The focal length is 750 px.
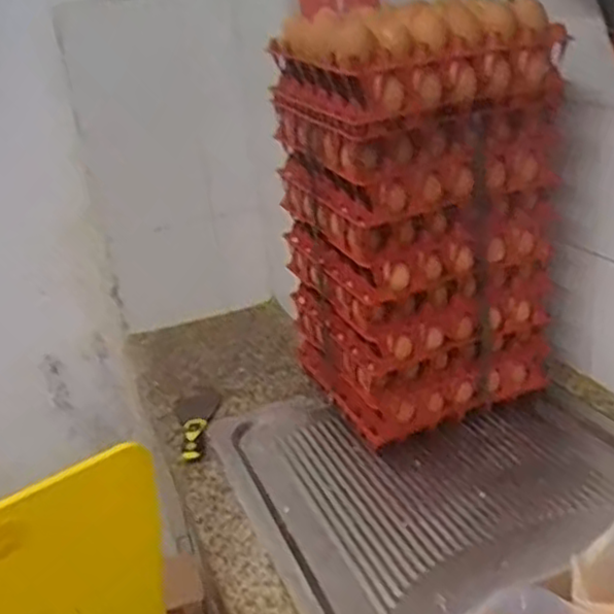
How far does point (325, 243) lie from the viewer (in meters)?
1.058

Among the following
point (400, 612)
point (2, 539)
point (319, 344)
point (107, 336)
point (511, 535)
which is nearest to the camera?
point (2, 539)

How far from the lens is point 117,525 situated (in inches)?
31.05

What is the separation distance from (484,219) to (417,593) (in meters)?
0.463

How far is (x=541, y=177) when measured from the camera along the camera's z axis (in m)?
0.962

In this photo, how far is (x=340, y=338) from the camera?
1.086 meters

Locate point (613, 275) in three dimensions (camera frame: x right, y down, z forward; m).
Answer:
(0.445, -0.046, 1.073)

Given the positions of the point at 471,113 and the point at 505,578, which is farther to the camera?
the point at 471,113

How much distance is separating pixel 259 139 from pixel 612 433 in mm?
993

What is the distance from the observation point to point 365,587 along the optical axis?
31.60 inches

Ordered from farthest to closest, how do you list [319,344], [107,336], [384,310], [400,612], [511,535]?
[107,336]
[319,344]
[384,310]
[511,535]
[400,612]

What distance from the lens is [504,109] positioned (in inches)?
35.38

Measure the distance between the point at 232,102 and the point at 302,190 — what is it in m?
0.574

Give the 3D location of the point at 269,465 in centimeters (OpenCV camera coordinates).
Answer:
(-5.2, 22.1, 104.3)

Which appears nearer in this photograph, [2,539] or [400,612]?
[2,539]

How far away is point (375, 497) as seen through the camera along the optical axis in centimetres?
97.4

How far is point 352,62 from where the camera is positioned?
82.3 cm

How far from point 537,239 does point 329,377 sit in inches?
14.83

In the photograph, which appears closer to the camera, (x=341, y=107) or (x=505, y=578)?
(x=505, y=578)

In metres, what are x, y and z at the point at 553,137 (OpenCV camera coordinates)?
(0.313, -0.215, 0.943)

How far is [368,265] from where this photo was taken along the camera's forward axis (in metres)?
0.916

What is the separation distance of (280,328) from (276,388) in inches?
8.36

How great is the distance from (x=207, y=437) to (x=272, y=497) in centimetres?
17.3
